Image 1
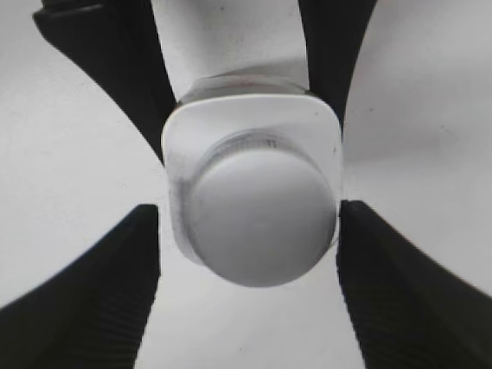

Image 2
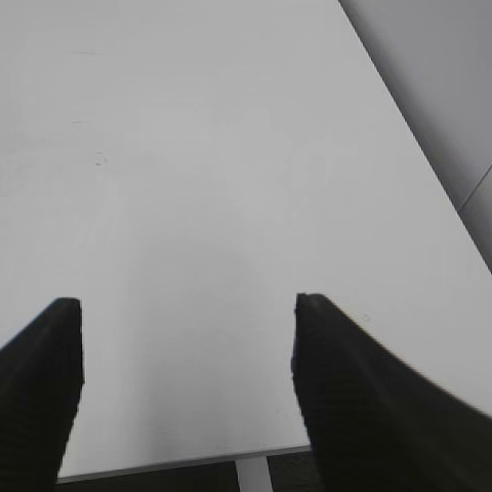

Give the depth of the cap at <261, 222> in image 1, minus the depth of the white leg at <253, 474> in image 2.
-9.1 in.
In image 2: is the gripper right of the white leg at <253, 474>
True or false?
False.
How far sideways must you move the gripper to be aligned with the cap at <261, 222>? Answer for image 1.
Right by 0.1 in.
